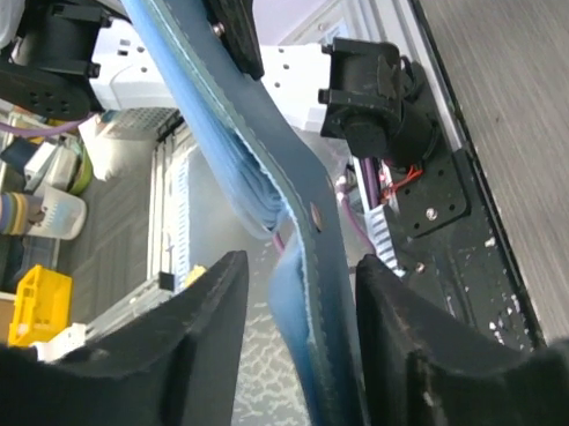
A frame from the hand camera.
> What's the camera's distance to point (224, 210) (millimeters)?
roughly 760 millimeters
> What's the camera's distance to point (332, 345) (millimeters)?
roughly 108 millimeters
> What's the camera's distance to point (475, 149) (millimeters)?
roughly 470 millimeters
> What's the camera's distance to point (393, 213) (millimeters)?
roughly 516 millimeters
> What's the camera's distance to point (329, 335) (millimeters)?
roughly 108 millimeters
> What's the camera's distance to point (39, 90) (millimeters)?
roughly 395 millimeters
